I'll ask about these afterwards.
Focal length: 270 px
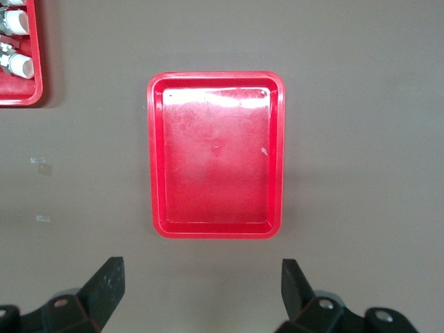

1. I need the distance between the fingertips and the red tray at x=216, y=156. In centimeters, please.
40.2
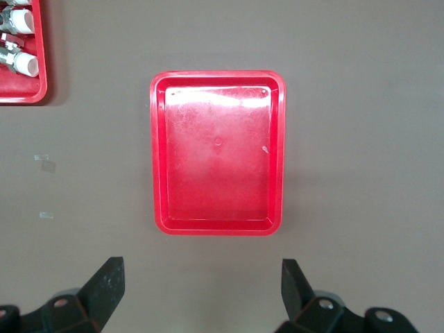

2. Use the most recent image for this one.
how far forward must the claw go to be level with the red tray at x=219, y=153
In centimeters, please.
40.8
